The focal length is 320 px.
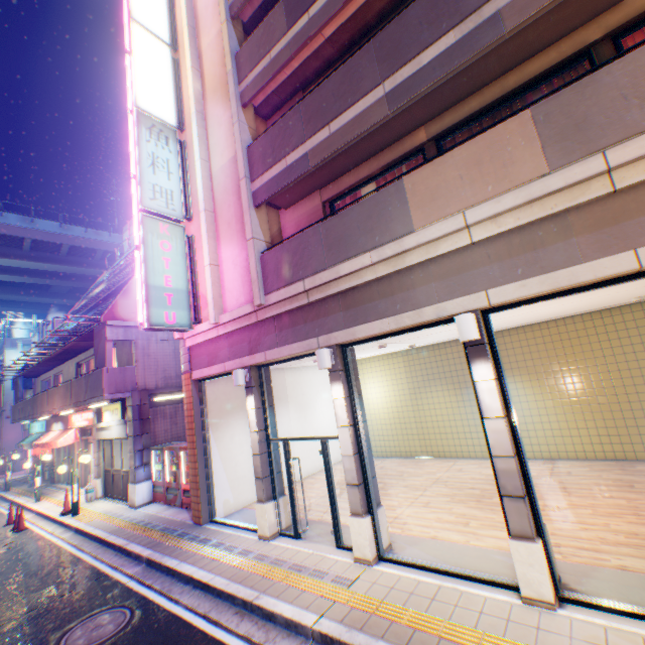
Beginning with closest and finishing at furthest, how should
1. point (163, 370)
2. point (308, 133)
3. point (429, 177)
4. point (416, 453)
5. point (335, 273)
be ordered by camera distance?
point (429, 177), point (335, 273), point (308, 133), point (416, 453), point (163, 370)

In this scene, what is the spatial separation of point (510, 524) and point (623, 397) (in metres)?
7.74

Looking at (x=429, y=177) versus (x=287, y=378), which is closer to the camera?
(x=429, y=177)

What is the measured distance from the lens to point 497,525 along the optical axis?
6.82m

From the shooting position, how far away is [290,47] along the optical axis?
7953 mm

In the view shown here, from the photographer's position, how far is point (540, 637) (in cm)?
398

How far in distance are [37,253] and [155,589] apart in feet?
154

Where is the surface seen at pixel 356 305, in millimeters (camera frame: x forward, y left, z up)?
(6605, -692, 341)

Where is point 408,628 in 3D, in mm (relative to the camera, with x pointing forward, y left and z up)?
(4445, -1188, -4216)

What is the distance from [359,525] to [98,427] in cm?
1418

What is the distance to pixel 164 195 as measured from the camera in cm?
1000

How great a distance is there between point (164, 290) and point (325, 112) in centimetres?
628

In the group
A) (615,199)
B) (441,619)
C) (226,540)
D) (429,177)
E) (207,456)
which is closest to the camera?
(615,199)

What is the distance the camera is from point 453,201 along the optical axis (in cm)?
530

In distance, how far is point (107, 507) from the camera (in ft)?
42.4

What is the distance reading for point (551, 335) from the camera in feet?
34.9

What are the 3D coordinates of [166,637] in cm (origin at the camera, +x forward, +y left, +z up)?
(532, 257, -520)

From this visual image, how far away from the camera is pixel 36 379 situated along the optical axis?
957 inches

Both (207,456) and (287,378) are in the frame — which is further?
(287,378)

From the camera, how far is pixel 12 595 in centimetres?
752

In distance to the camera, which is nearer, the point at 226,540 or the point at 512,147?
the point at 512,147

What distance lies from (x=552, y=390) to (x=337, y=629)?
9655 millimetres

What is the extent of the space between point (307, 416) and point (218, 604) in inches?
320
